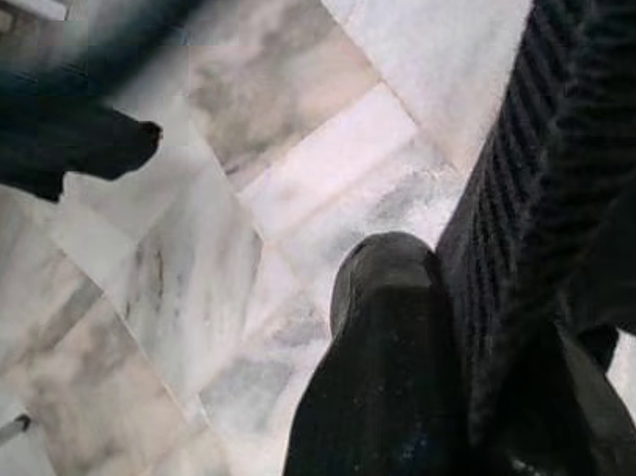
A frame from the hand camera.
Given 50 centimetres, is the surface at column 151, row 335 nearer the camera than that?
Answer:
no
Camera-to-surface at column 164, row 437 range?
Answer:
roughly 103.8 centimetres
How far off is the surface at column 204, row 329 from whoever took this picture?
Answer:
roughly 102.6 centimetres
